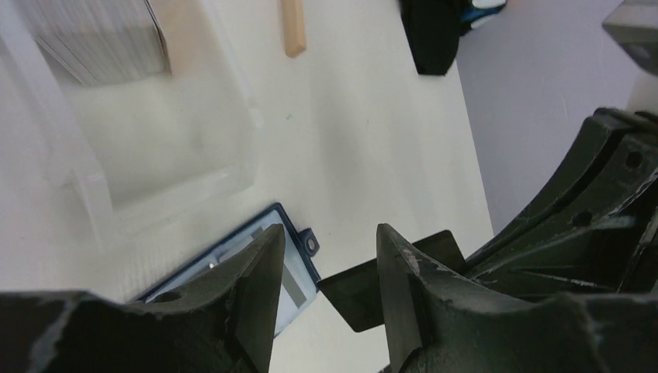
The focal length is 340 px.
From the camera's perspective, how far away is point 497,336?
0.151 feet

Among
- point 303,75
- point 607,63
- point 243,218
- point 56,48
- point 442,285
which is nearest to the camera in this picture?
point 442,285

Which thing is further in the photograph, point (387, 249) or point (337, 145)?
point (337, 145)

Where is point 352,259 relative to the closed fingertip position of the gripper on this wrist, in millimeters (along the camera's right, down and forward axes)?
(24, 67, 249)

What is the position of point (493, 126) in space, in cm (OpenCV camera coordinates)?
(37.0, -14.3, 77.9)

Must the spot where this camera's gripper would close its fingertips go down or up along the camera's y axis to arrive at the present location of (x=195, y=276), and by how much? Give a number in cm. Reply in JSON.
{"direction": "down", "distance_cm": 5.1}

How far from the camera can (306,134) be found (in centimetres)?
38.3

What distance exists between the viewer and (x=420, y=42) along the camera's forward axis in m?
0.613

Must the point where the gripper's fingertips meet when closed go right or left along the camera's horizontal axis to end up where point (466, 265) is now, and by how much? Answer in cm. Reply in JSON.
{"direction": "right", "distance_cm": 7.8}

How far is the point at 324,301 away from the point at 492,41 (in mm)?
719

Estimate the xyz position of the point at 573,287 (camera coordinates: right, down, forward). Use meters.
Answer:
(0.127, 0.053, 0.177)

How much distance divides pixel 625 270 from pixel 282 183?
27.2 centimetres

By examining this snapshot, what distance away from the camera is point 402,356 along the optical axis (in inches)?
3.72

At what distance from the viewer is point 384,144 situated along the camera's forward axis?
487 mm

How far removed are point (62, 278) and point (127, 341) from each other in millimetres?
228

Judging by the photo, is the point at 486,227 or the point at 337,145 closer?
the point at 337,145

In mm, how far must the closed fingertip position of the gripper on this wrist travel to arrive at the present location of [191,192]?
136

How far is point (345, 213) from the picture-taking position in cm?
40.4

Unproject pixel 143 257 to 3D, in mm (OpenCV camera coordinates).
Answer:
(-141, 52, 245)

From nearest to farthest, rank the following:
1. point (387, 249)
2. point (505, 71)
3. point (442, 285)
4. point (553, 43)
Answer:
point (442, 285) → point (387, 249) → point (553, 43) → point (505, 71)

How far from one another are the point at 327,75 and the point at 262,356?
1.238 feet

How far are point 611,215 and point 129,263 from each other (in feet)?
0.950

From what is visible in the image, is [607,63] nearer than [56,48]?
No

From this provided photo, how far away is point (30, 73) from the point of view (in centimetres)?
15.8

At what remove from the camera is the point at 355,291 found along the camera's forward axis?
0.202 m

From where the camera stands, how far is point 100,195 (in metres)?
0.175

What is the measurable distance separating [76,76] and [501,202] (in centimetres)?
80.0
